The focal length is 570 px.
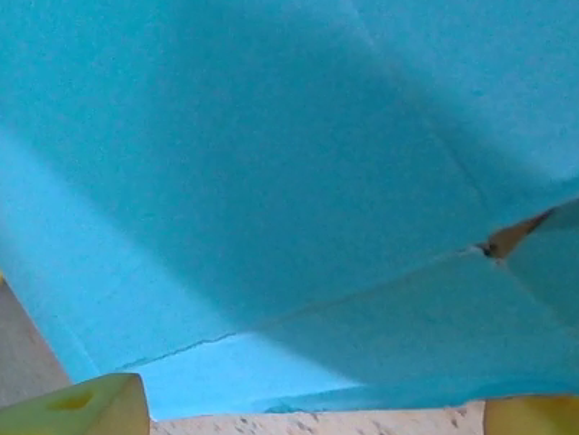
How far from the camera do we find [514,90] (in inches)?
2.36

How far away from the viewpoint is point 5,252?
21.6cm

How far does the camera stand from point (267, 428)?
0.162 m

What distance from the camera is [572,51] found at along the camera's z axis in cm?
5.5

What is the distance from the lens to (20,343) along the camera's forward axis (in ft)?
1.077

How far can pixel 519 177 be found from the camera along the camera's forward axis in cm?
6.4

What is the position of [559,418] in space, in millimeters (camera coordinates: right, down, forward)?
(35, 26, 73)

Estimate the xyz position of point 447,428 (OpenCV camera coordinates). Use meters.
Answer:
(0.031, 0.041, 0.111)

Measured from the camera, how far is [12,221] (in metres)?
0.191

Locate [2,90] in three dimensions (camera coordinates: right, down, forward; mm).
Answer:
(-73, -33, 144)

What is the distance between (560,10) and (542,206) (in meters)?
0.022

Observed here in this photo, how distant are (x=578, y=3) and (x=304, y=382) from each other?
8.6 centimetres

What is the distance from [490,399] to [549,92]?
0.054 meters

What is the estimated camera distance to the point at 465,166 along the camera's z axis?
6.7 cm

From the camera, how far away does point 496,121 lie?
0.207 feet
